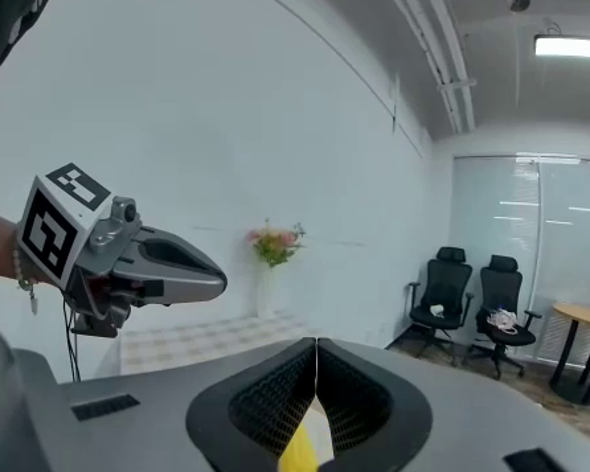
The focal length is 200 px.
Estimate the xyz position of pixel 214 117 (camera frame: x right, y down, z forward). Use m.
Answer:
(-0.268, -0.383, 0.586)

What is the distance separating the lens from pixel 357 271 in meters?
1.191

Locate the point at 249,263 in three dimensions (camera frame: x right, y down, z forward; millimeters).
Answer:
(-167, 100, 724)

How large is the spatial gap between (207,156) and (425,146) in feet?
7.739

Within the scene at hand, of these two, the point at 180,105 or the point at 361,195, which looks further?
the point at 361,195

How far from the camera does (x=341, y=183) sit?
3.320 feet

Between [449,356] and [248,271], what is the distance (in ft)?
7.072

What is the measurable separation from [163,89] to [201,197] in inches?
13.93

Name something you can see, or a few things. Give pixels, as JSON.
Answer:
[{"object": "cob", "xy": [296, 448]}]

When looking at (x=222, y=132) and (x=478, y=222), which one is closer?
(x=222, y=132)

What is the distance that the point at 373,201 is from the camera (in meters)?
1.233

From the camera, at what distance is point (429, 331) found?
197.7 centimetres

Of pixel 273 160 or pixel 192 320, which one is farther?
pixel 273 160

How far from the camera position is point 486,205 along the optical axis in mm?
1645

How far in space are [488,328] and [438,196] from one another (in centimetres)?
159.5

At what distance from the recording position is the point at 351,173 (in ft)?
3.457

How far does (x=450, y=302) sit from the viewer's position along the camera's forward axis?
1.693 meters

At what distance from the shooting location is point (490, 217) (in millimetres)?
1608
